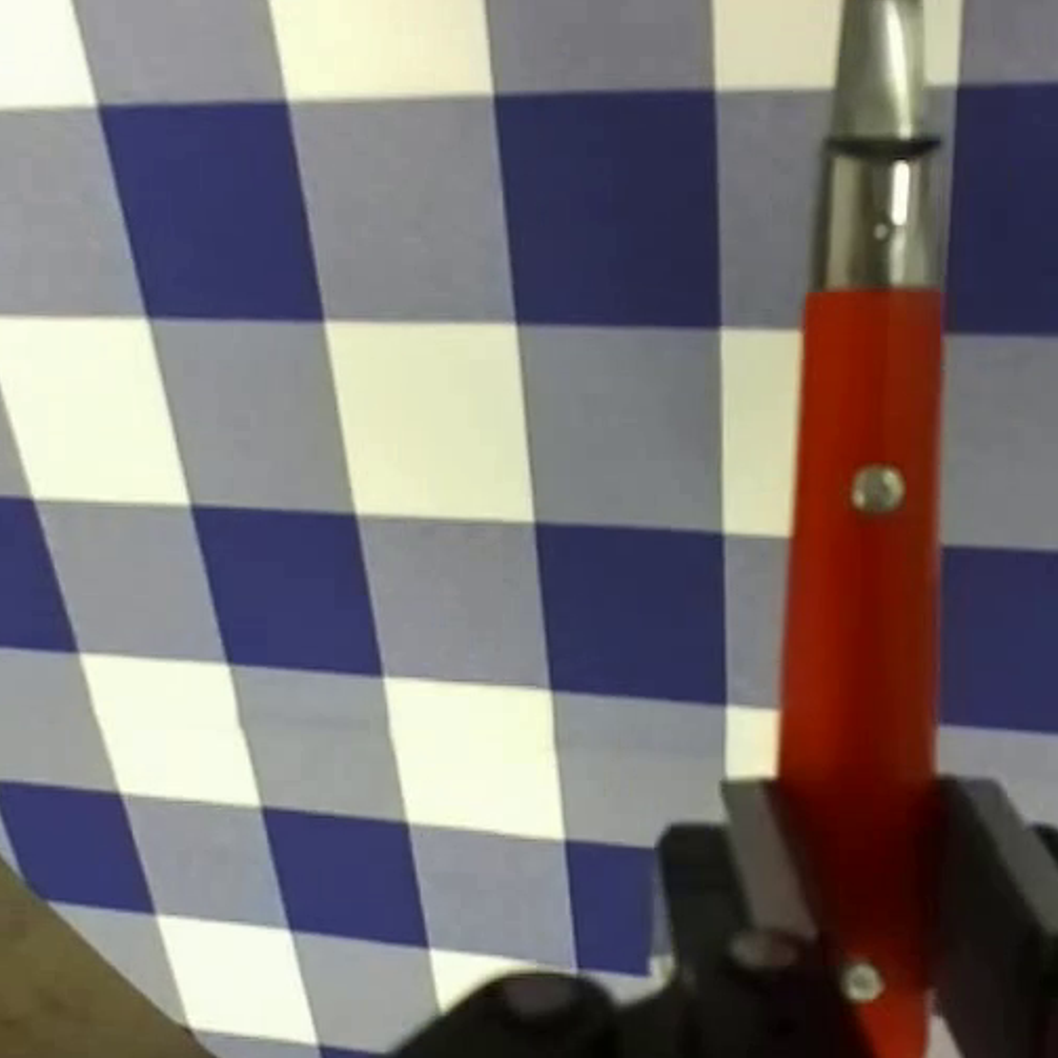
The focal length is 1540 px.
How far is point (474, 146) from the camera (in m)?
0.28
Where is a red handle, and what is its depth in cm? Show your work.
Location: (855, 737)
Edges: (854, 959), (866, 288)
Size in the image = √((866 − 854)² + (959 − 288)²) = 671 px
Actual size ≈ 6.8 cm
Depth = focal length × actual size / size in the image = 1540 × 6.8 / 671 = 15.6 cm
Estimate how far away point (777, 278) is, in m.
0.28
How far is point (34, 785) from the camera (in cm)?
41.3
